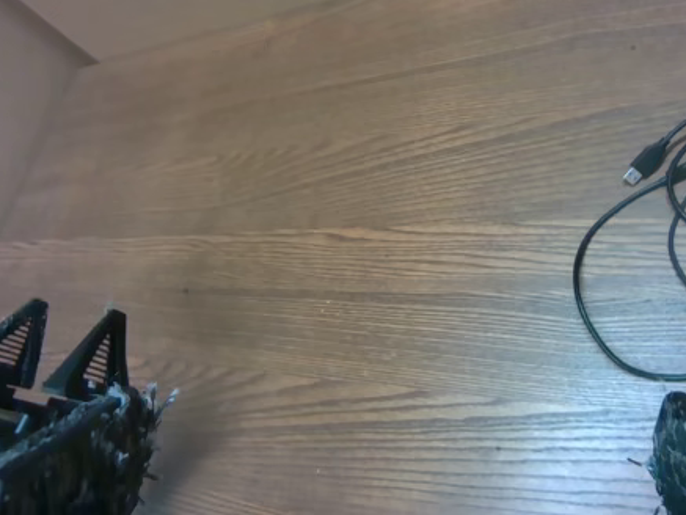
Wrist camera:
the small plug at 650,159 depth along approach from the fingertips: 37.1 cm
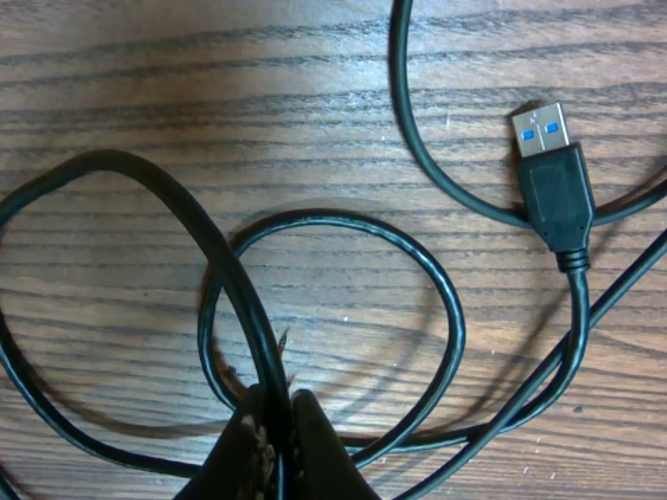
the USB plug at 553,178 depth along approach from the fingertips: 5.2 cm
